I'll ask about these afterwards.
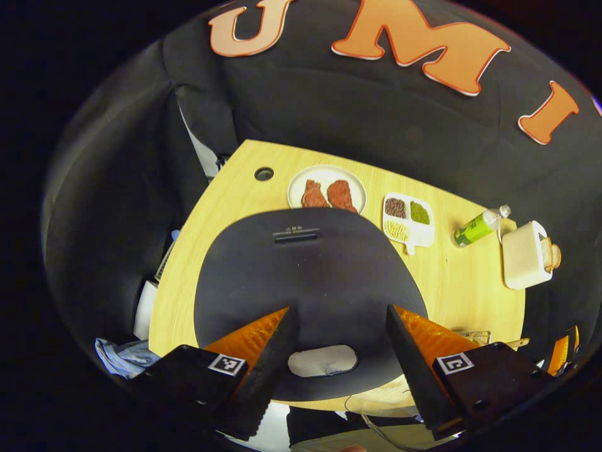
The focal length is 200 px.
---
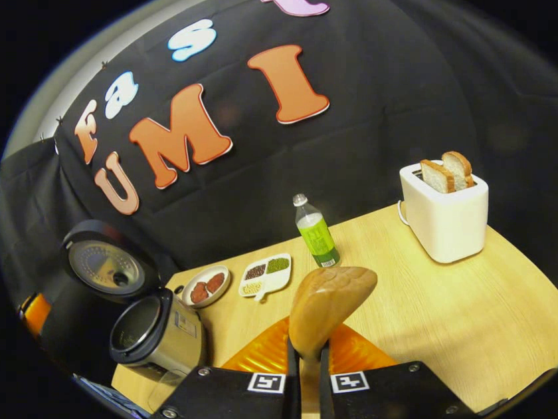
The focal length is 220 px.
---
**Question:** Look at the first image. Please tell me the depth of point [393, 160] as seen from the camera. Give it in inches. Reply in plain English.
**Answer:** The depth is 22.2in.

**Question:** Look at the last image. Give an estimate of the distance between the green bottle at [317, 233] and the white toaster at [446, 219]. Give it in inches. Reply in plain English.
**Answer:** Somewhere around 9.8in.

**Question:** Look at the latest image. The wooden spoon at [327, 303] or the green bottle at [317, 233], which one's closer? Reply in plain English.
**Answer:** The closer one is the wooden spoon.

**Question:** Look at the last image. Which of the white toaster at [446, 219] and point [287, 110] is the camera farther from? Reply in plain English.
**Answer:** Point [287, 110], I'd say.

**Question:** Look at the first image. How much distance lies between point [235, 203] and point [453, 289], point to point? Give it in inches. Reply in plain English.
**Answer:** About 25.4in apart.

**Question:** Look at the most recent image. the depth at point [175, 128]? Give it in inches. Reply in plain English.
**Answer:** 24.0in or so.

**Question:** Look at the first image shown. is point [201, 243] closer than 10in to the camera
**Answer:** no

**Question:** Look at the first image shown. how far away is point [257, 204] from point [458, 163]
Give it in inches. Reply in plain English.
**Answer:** Roughly 24.1in in a straight line.

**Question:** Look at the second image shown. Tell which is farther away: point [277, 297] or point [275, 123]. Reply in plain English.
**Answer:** Point [275, 123] is the farther one.

